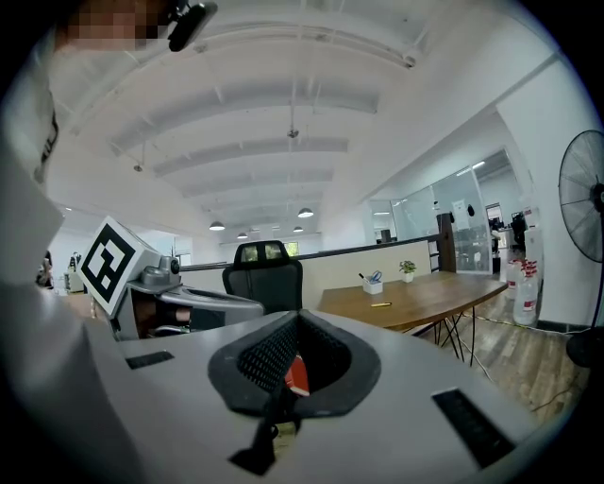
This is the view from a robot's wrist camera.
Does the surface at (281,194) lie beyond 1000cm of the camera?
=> No.
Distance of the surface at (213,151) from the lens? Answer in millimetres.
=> It's about 2872mm away.
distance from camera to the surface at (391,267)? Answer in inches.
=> Maybe 44.8in.
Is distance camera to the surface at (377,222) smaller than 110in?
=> No.
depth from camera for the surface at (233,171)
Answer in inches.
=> I'd estimate 145.3in.
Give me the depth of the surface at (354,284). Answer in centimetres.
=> The camera is 108.1cm from the surface at (354,284).
